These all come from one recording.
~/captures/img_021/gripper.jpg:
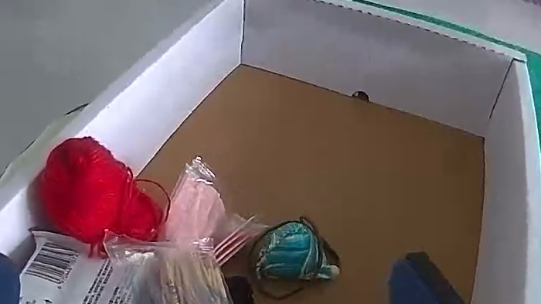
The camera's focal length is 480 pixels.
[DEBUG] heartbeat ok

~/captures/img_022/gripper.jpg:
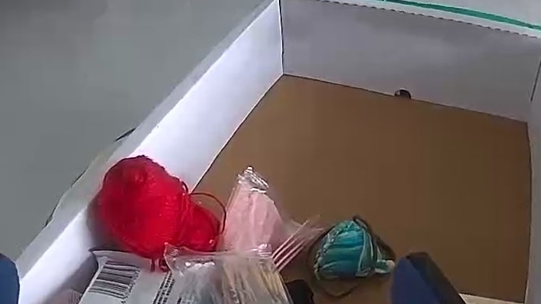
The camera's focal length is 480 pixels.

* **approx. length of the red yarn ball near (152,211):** 9 centimeters.
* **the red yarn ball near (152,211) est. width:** 6 centimeters.
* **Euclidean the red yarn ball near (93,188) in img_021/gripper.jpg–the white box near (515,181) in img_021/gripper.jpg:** 29 centimeters.
